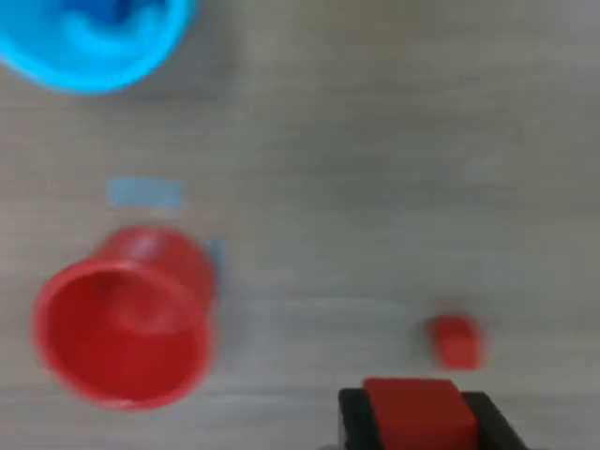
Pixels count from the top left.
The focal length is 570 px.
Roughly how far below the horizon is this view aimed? 68 deg
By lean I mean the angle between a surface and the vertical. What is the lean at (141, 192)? 90 deg
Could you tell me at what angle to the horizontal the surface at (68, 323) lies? 86 deg
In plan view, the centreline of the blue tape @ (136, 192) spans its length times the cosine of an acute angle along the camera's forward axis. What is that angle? 89 deg
